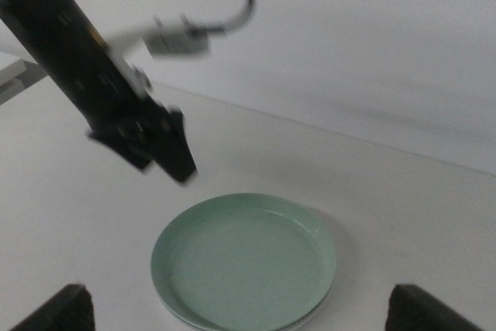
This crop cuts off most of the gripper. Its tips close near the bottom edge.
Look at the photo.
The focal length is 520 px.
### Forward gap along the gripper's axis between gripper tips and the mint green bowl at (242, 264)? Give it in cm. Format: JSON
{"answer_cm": 38.0}

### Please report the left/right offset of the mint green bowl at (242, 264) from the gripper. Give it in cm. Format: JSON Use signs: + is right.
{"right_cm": 2.5}

